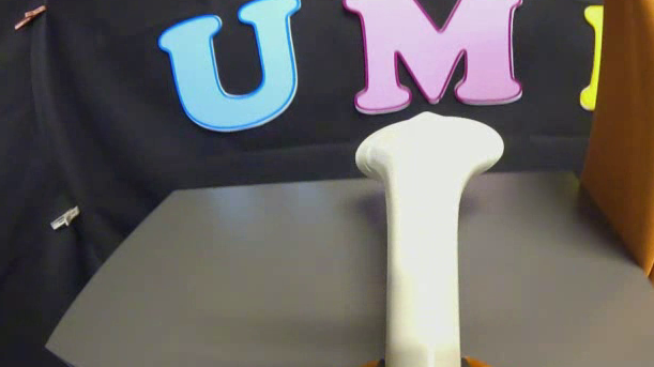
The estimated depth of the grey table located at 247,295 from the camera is 26.6 cm.
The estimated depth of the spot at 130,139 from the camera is 76.1 cm.
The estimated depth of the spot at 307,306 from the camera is 24.3 cm.
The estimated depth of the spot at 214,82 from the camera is 69.2 cm.
